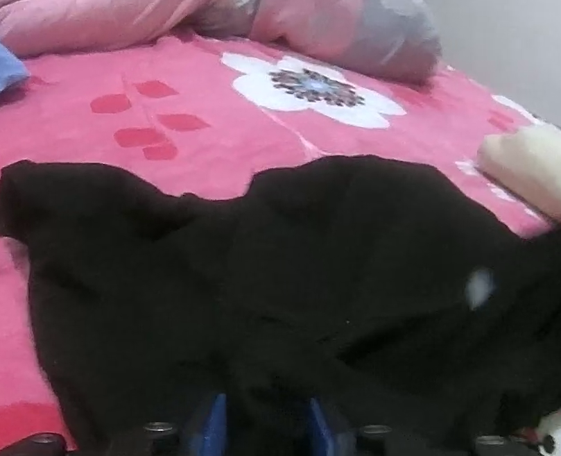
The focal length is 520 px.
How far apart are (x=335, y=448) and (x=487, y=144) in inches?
19.43

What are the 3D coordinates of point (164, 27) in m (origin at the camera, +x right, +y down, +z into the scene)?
(-0.160, -0.286, 0.683)

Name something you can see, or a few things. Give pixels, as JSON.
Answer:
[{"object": "black garment", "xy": [336, 258]}]

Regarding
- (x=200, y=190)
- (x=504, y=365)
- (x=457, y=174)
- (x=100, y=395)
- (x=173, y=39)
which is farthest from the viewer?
(x=173, y=39)

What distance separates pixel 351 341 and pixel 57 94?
416 millimetres

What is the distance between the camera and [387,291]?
0.240 meters

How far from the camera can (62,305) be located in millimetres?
217

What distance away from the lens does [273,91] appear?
615 millimetres

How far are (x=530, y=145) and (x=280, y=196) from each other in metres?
0.324

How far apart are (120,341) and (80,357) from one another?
0.018 m

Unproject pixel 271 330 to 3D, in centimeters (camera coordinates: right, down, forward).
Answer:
(-0.4, 4.1, 20.8)

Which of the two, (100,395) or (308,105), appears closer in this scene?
(100,395)

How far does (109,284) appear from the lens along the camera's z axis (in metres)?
0.232

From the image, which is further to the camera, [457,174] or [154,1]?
[154,1]

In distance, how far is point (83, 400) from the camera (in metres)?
0.176

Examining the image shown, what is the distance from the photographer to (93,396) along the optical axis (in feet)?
0.581

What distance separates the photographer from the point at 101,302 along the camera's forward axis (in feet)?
0.729

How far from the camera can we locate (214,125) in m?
0.490
